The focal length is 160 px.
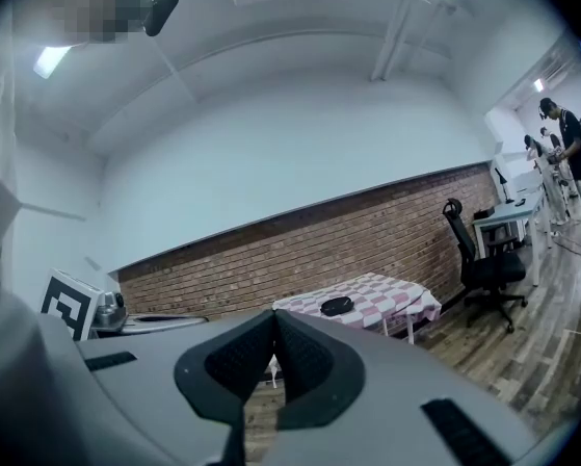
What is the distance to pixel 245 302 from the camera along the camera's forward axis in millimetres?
1237

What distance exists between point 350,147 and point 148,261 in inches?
91.10

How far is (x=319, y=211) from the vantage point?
132.5cm

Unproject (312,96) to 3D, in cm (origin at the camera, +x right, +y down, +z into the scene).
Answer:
(24.7, -141.8, 133.2)

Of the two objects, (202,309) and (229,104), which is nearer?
(202,309)

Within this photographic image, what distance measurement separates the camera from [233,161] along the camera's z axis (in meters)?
1.250

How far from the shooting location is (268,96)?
1.338 meters

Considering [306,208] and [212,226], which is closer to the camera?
[212,226]

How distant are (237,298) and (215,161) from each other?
1225 millimetres

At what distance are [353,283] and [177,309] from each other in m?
1.633

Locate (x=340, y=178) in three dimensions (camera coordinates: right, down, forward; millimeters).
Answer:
(407, -441, 1216)

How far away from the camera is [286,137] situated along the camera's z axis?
1270 millimetres

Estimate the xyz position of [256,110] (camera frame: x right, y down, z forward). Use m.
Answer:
(-0.325, -1.222, 1.315)

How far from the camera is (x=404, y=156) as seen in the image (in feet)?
4.055

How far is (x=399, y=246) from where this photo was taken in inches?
50.11

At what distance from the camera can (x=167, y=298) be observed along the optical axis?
1.250m

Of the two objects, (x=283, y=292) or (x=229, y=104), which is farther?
(x=229, y=104)

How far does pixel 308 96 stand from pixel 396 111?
3.231 feet

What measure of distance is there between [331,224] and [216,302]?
1.212 metres

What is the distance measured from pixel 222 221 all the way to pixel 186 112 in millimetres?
1471

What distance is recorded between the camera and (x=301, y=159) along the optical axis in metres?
1.240
